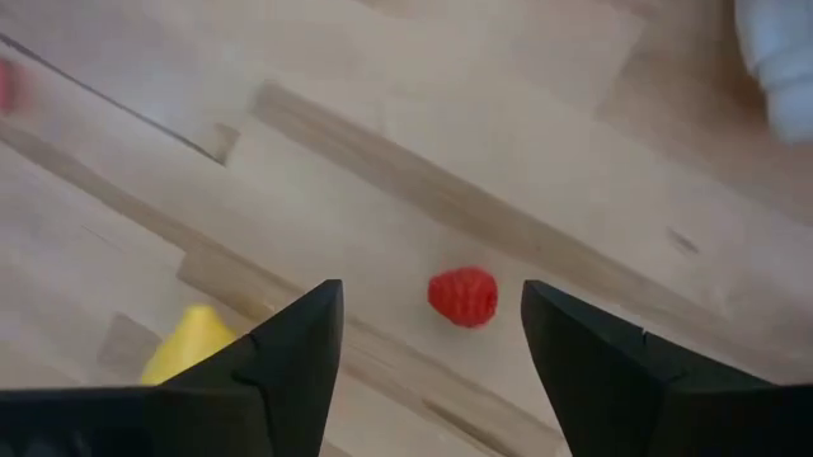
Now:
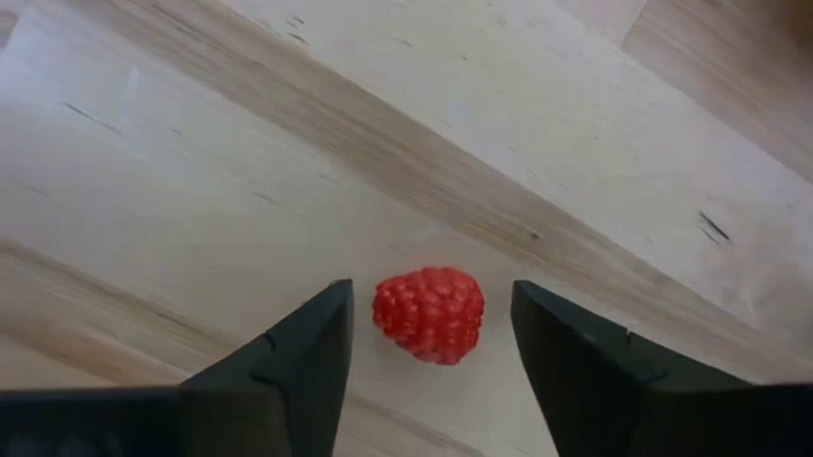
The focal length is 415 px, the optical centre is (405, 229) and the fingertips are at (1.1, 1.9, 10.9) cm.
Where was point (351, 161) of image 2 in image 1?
[413, 202]
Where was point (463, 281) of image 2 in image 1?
[483, 276]
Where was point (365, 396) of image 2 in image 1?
[420, 351]
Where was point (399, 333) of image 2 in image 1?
[442, 307]
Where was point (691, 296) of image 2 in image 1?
[667, 293]
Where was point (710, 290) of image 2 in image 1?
[685, 289]
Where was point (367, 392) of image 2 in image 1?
[422, 348]
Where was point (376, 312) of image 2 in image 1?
[429, 295]
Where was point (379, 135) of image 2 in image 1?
[431, 185]
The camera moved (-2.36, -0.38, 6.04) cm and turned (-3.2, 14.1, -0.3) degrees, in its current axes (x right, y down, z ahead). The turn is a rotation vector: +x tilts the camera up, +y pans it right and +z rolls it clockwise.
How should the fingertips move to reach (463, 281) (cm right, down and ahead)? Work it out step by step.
In image 1: (483, 276)
Lens distortion: small
Without the rotation = (483, 276) rotated by (3.2, -14.1, 0.3) degrees = (380, 252)
Shift in x = 380 - 463 = -83 px
Pixels from centre = 380 - 405 = -25 px
Depth = (focal length × move right - pixels from centre × move ahead) / shift = (415 × (-2.36) - (-25) × 6.04) / (-83) = (-979.4 - (-151)) / (-83) = -828.4 / (-83) = 10.0 cm
Right of the camera = (x - centre x) × depth / focal length = (463 - 405) × 10.0 / 415 = 1.4 cm
Down from the camera = (y - centre y) × depth / focal length = (281 - 229) × 10.0 / 415 = 1.3 cm
Offset = (right, down, depth) - fingertips = (1.4, 1.3, 10.0) - (1.1, 1.9, 10.9) = (0.3, -0.6, -0.9) cm
Between the fingers? yes
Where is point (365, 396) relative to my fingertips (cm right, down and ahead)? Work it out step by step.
In image 1: (420, 351)
Lens distortion: small
Without the rotation = (420, 351) rotated by (3.2, -14.1, 0.3) degrees = (316, 328)
Shift in y = 328 - 396 = -68 px
Pixels from centre = 328 - 229 = 99 px
Depth = (focal length × move down - pixels from centre × move ahead) / shift = (415 × (-0.38) - 99 × 6.04) / (-68) = (-157.7 - 597.96) / (-68) = -755.66 / (-68) = 11.1 cm
Right of the camera = (x - centre x) × depth / focal length = (365 - 405) × 11.1 / 415 = -1.1 cm
Down from the camera = (y - centre y) × depth / focal length = (396 - 229) × 11.1 / 415 = 4.5 cm
Offset = (right, down, depth) - fingertips = (-1.1, 4.5, 11.1) - (1.1, 1.9, 10.9) = (-2.2, 2.6, 0.2) cm
Between the fingers? no
